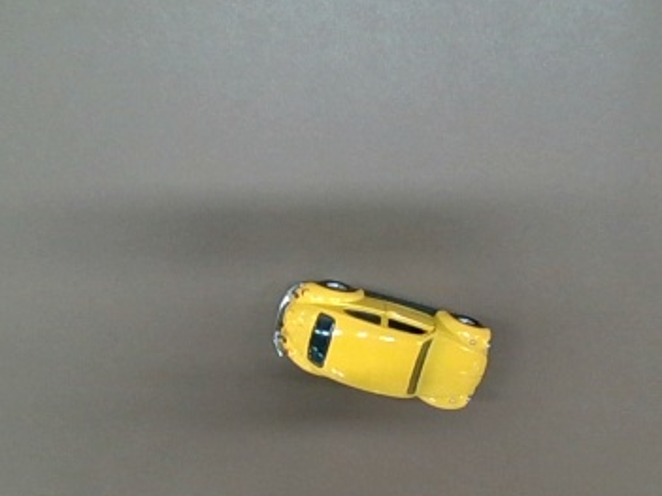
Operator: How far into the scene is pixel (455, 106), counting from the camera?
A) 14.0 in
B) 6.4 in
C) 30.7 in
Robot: A)
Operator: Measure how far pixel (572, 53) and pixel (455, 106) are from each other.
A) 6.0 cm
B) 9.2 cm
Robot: A)
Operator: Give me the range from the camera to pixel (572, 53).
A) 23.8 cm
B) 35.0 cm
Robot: B)
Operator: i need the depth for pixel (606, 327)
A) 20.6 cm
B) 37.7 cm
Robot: B)
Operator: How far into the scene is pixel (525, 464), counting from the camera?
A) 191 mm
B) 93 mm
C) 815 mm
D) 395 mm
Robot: D)
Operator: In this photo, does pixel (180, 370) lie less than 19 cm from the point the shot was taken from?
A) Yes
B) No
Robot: B)
